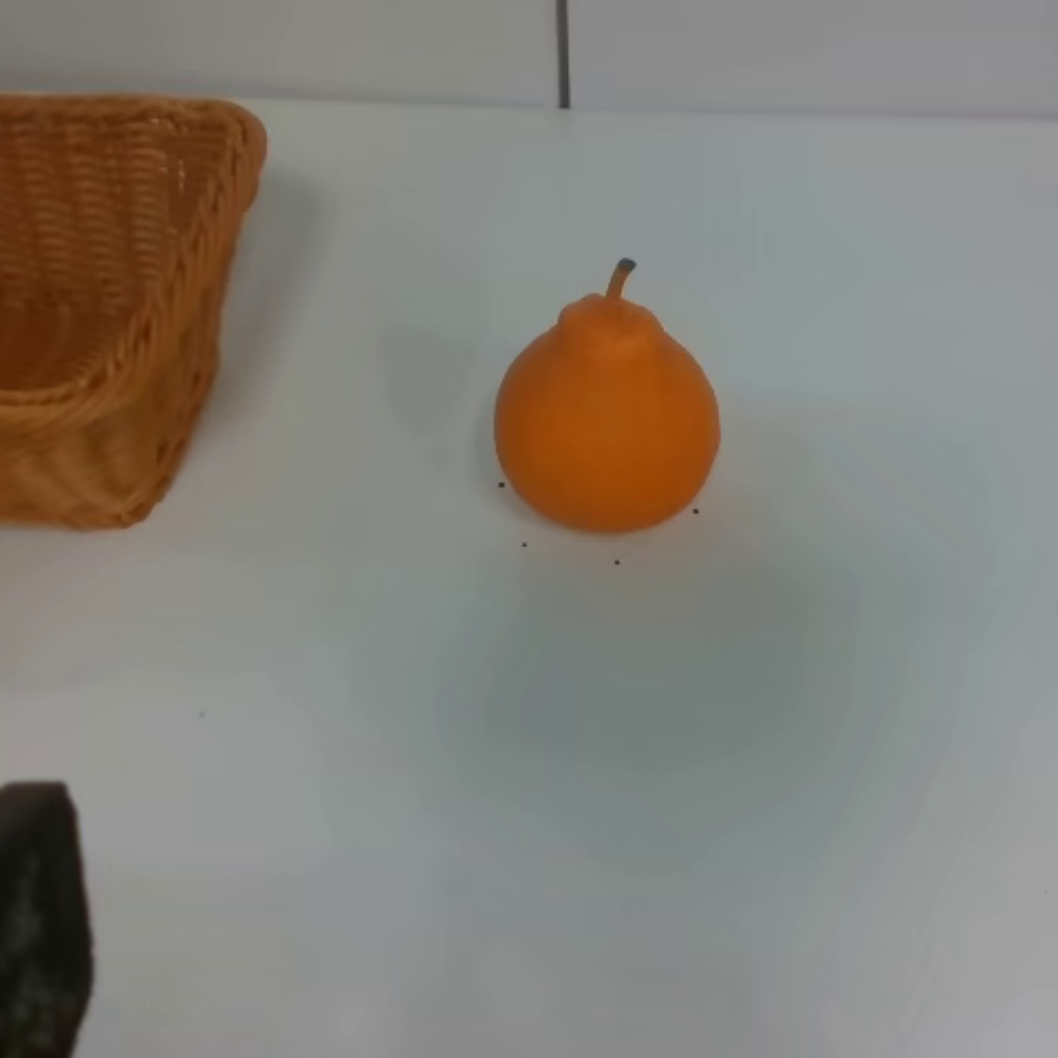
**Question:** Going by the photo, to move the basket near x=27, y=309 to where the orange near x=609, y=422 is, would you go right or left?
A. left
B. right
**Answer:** B

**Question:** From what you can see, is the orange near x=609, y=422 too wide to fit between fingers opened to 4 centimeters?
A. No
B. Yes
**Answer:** B

